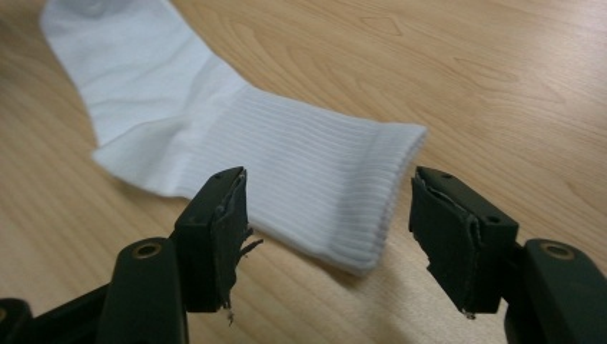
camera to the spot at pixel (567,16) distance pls The spot at pixel (567,16) sits about 199 millimeters away.
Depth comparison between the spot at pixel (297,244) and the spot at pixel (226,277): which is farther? The farther one is the spot at pixel (297,244).
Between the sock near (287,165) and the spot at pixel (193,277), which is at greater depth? The sock near (287,165) is further.
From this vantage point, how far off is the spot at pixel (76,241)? Looks like 153 millimeters.
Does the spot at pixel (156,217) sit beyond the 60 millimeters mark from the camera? Yes.
